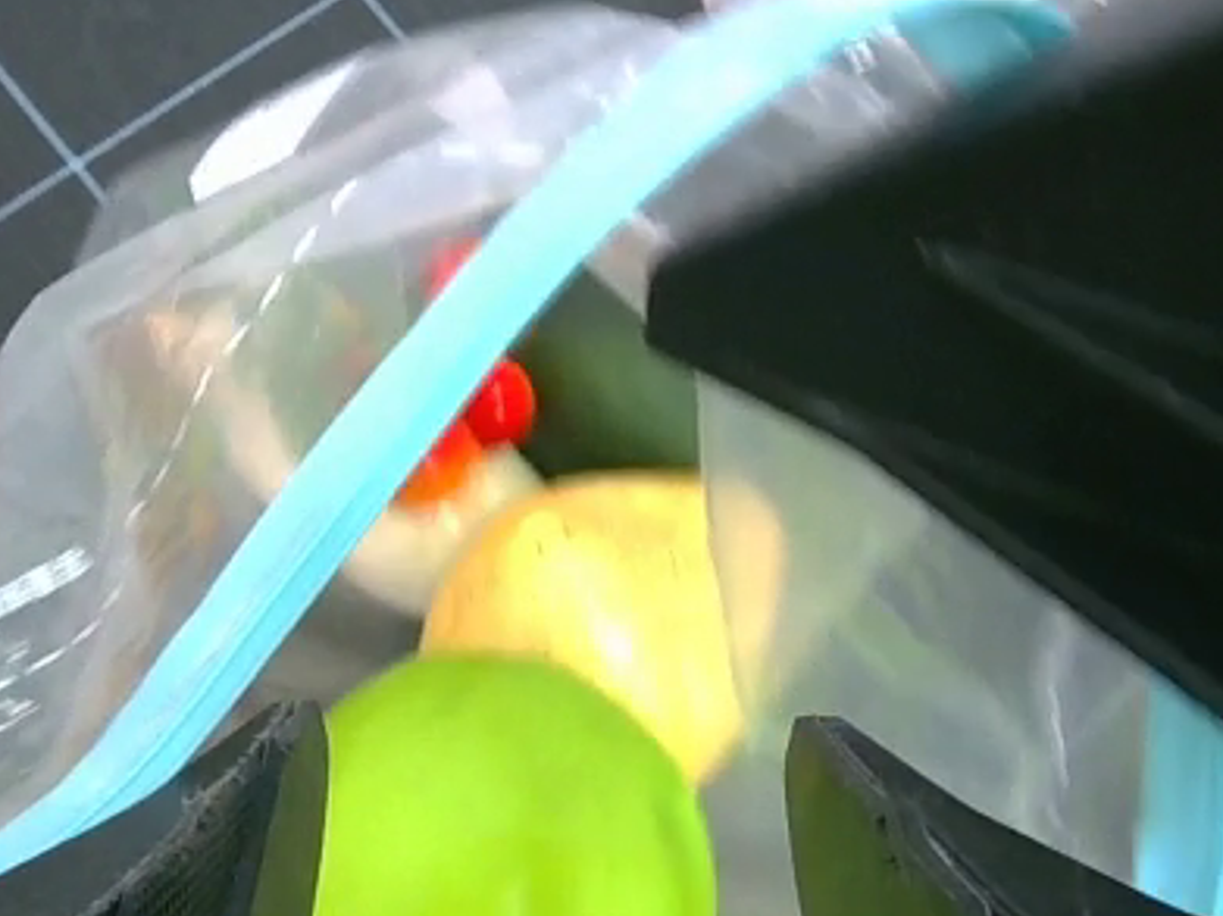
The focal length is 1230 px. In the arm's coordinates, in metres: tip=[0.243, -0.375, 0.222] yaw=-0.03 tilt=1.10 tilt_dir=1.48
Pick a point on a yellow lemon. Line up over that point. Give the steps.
Yellow lemon: pixel (598, 601)
Where the gripper would land: (514, 779)
Offset right in the picture ≈ 0.019 m
Offset up in the picture ≈ 0.038 m
Picture right, in the arm's axes = (cos(yaw), sin(yaw)) = (cos(-0.03), sin(-0.03)) = (1.000, -0.030)
Picture up, in the arm's axes = (-sin(yaw), cos(yaw)) = (0.030, 1.000)
Move = offset right * picture right + offset up * picture up = 0.019 * (1.000, -0.030) + 0.038 * (0.030, 1.000) = (0.020, 0.037) m
Goal = tip + move = (0.243, -0.375) + (0.020, 0.037) = (0.263, -0.338) m
Distance to move = sqrt(0.020^2 + 0.037^2) = 0.042 m
Lined up to begin with (within 0.02 m)? 0.042 >= 0.02, so no
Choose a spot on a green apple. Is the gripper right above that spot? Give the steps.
Green apple: pixel (502, 901)
Where the gripper would land: (514, 779)
Offset right in the picture ≈ -0.002 m
Offset up in the picture ≈ -0.020 m
Picture right, in the arm's axes = (cos(yaw), sin(yaw)) = (cos(-0.03), sin(-0.03)) = (1.000, -0.030)
Picture up, in the arm's axes = (-sin(yaw), cos(yaw)) = (0.030, 1.000)
Move = offset right * picture right + offset up * picture up = -0.002 * (1.000, -0.030) + (-0.020) * (0.030, 1.000) = (-0.003, -0.020) m
Goal = tip + move = (0.243, -0.375) + (-0.003, -0.020) = (0.240, -0.395) m
Distance to move = sqrt((-0.003)^2 + (-0.020)^2) = 0.02022 m
Lined up (within 0.02 m)? 0.02022 >= 0.02, so no
